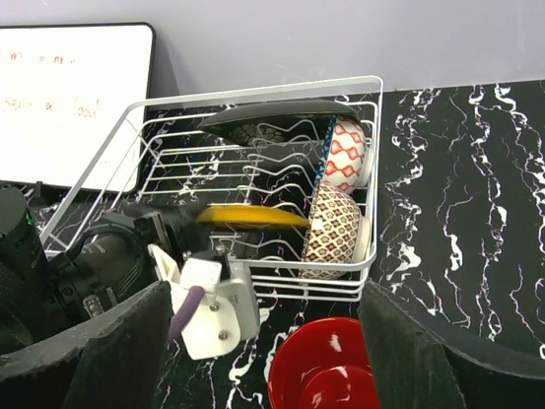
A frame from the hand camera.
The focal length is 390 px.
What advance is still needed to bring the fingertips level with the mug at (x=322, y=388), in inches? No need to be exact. 2 inches
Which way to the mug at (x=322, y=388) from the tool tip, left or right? Right
